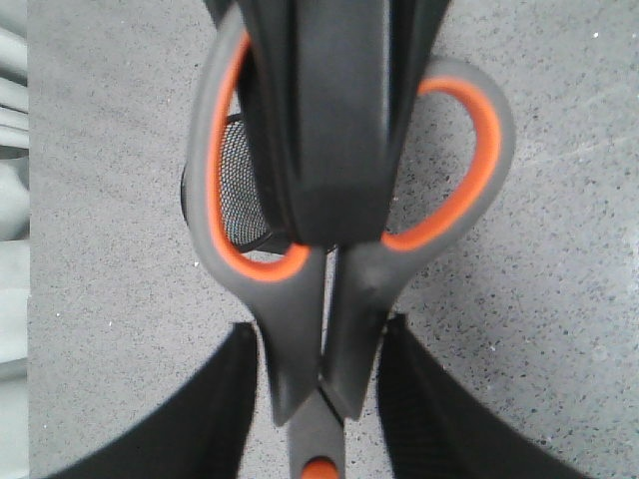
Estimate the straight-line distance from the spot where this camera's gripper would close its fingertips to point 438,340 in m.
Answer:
0.23

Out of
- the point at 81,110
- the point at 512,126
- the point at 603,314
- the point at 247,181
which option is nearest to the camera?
the point at 512,126

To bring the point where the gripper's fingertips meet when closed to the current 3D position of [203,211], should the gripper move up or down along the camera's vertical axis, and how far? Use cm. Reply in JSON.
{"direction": "up", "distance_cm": 3.5}

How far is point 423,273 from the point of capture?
1.120ft

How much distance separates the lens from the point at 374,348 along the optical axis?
12.1cm

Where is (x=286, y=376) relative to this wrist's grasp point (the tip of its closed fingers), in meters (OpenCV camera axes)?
(-0.008, 0.005, 0.002)

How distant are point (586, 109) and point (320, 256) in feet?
0.90

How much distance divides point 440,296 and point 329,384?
22.5 cm

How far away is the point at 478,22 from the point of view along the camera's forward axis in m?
0.35

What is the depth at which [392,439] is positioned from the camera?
116mm

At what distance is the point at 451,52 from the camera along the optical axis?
0.36 metres

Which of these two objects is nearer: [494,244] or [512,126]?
[512,126]

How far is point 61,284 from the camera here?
1.675ft

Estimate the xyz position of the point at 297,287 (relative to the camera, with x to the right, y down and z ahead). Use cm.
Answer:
(-0.5, 1.5, 10.7)

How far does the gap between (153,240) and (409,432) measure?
0.40 m

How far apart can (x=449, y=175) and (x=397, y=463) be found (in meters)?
0.26

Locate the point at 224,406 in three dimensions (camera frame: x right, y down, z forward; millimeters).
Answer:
(-18, 35, 93)

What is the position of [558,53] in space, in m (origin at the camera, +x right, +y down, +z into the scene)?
(0.154, -0.108, 0.322)

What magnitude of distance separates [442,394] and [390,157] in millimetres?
46

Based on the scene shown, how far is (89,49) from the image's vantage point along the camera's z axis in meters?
0.55

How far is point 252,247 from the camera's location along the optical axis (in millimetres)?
307

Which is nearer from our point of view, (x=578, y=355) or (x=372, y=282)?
(x=372, y=282)

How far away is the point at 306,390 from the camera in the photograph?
0.12 meters

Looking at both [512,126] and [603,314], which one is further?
[603,314]

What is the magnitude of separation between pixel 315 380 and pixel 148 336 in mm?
367

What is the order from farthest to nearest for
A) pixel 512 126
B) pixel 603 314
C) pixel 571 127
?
1. pixel 571 127
2. pixel 603 314
3. pixel 512 126

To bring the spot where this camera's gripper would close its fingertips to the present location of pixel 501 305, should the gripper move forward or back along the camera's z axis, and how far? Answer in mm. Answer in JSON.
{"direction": "forward", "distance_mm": 199}
